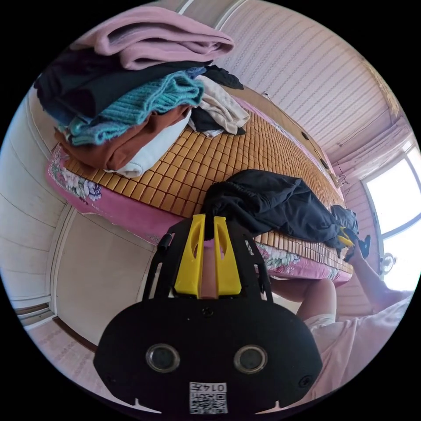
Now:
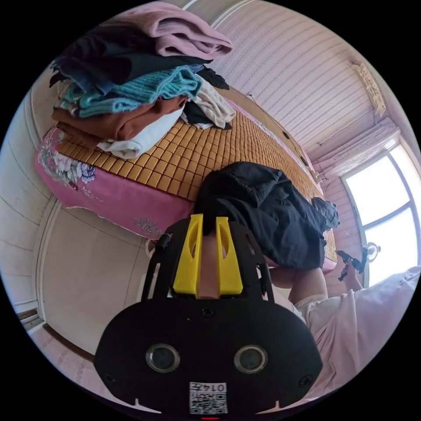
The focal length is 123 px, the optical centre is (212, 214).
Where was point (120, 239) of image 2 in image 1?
[134, 243]
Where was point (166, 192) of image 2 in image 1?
[170, 212]
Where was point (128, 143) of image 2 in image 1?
[127, 165]
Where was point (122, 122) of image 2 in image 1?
[111, 151]
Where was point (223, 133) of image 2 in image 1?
[236, 139]
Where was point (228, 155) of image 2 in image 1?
[240, 164]
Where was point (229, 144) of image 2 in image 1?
[242, 151]
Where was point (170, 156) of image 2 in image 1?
[176, 171]
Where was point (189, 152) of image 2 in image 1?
[196, 165]
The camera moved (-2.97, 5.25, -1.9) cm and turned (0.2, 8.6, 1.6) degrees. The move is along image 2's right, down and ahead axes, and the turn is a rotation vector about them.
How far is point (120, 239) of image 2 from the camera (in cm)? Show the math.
Match in image 1: (134, 243)
Lens distortion: too large to triangulate
Depth by eye ≈ 62.7 cm
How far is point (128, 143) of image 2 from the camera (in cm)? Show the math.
Match in image 1: (127, 165)
Lens distortion: too large to triangulate
Depth by eye ≈ 19.1 cm
